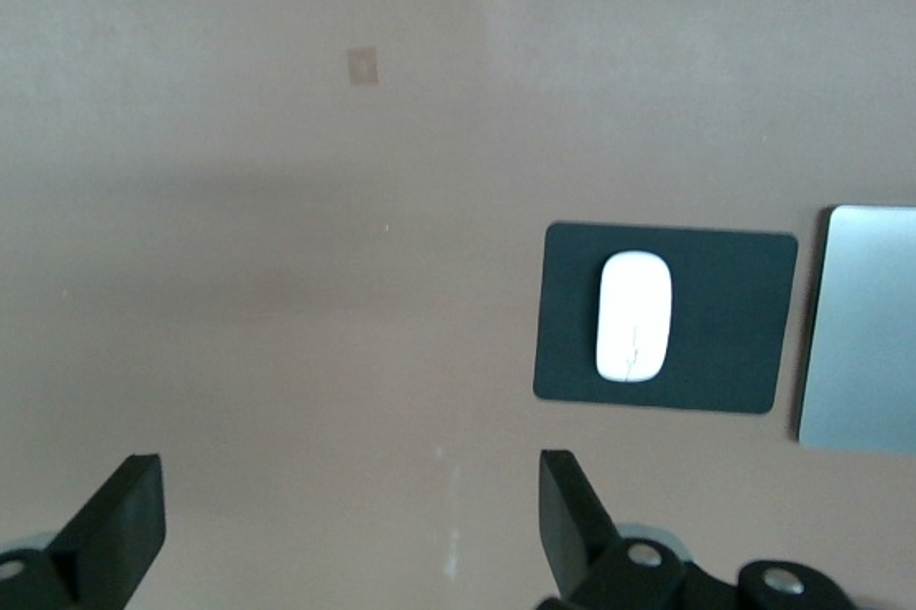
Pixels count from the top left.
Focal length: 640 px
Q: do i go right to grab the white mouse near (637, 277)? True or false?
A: true
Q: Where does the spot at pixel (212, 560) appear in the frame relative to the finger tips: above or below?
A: below
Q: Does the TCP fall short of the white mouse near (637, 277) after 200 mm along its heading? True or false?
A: true
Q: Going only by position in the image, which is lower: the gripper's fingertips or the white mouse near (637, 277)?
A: the gripper's fingertips
